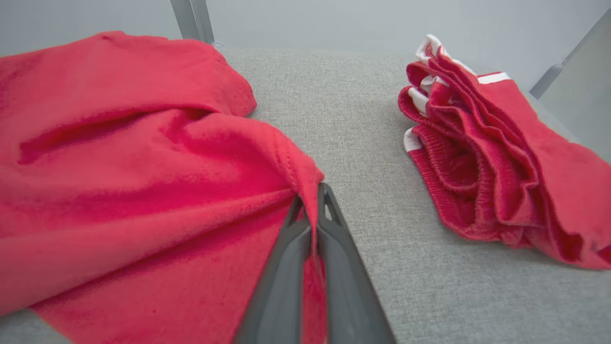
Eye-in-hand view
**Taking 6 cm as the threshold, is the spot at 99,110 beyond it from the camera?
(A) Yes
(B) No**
A

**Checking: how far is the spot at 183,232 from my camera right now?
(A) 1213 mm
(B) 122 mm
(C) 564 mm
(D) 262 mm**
B

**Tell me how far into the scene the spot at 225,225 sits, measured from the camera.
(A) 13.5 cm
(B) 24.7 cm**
A

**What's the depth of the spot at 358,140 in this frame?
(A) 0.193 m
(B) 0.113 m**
A

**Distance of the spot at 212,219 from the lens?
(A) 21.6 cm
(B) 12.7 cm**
B

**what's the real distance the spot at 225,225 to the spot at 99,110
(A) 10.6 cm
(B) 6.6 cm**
A

